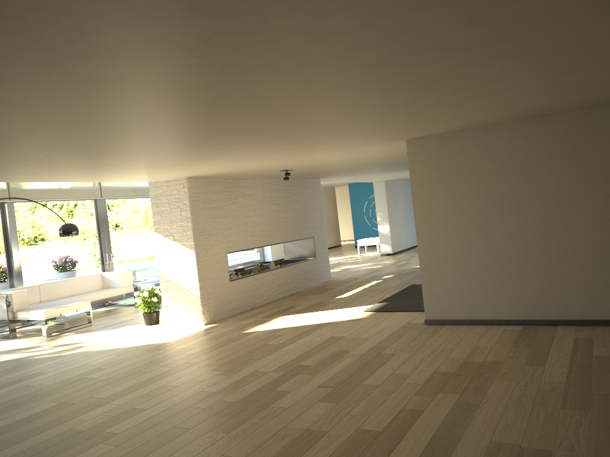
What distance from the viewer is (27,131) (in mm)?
3082

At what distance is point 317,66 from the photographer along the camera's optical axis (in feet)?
7.90

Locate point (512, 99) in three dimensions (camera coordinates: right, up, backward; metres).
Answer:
(1.51, 0.89, -3.85)

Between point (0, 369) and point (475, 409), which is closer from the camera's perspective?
point (475, 409)

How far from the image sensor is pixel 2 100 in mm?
2394

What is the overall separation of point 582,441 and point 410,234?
12579mm

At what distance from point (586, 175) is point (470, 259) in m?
1.30

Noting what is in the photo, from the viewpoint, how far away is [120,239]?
1096 centimetres

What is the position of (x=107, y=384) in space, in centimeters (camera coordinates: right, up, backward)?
(-174, -143, -465)

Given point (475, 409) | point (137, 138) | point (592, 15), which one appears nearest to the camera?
point (592, 15)

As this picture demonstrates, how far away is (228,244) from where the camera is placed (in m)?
7.49

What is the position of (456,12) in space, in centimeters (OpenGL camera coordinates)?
(55, 76, -191)

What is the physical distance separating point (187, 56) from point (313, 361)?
323 centimetres

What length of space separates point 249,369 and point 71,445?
1614 mm

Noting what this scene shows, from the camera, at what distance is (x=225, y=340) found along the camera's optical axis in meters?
5.89

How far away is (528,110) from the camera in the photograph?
14.6ft

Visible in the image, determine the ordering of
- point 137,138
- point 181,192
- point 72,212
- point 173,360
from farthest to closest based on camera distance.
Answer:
point 72,212 → point 181,192 → point 173,360 → point 137,138

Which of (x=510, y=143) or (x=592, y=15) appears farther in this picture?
(x=510, y=143)

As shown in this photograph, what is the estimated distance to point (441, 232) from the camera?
5400 millimetres

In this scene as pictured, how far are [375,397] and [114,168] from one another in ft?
10.9

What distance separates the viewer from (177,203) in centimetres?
697

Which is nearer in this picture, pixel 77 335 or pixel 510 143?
pixel 510 143

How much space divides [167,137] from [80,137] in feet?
1.95
